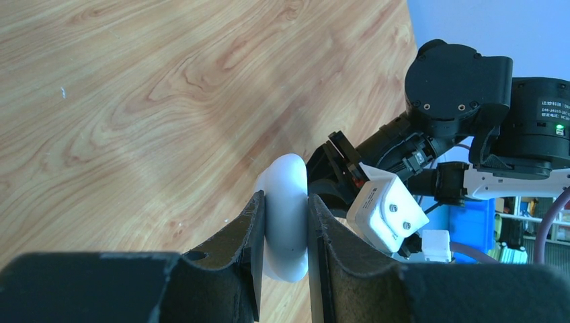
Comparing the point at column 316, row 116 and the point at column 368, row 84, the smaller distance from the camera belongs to the point at column 316, row 116.
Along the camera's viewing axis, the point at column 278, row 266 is 0.131 meters out.
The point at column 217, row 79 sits 0.289 meters from the camera.
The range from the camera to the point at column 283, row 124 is 0.363 meters.
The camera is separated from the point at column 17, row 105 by 0.179 meters.
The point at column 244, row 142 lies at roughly 0.317 meters from the camera.
